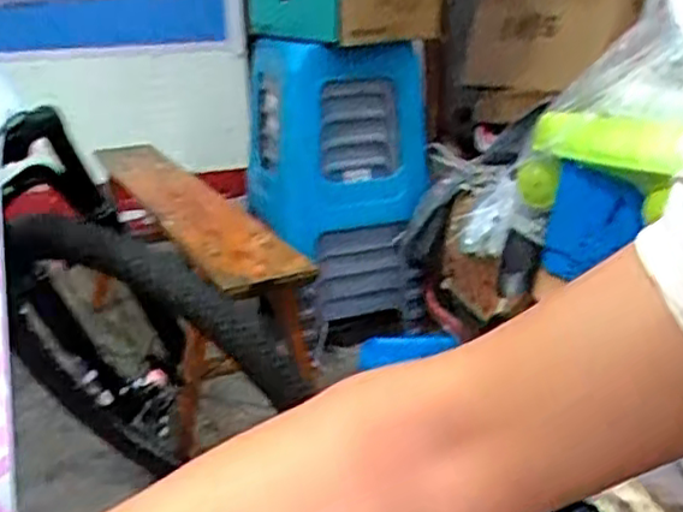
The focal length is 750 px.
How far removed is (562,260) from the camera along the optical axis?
3.536ft

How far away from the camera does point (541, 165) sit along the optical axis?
1078 mm

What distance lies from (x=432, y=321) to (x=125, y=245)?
3.645ft

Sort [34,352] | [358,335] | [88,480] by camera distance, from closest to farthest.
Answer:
[34,352] < [88,480] < [358,335]

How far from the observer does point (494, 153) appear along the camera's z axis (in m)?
1.574

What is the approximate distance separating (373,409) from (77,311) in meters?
0.770

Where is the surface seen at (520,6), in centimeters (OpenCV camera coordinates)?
(42.9, -60.0, 181.4)

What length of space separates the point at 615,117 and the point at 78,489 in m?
1.057

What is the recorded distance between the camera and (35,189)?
920 mm

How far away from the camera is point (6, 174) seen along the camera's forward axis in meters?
0.836

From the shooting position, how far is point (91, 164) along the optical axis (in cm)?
210.6

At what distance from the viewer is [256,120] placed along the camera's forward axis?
180.2 cm

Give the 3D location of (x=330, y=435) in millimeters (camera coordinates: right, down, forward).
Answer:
(-5, 80, 337)

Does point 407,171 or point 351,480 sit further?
point 407,171

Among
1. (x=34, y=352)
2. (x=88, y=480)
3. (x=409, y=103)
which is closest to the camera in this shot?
(x=34, y=352)

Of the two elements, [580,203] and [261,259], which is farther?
[261,259]

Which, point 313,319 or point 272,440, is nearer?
point 272,440

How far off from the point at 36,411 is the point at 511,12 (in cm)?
145.6

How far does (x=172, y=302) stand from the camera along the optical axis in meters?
1.061

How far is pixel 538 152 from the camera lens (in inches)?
41.78

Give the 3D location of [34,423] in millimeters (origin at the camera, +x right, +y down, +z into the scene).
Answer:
(-698, 381, 1701)

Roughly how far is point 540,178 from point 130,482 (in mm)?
893

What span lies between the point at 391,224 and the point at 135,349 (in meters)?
0.796
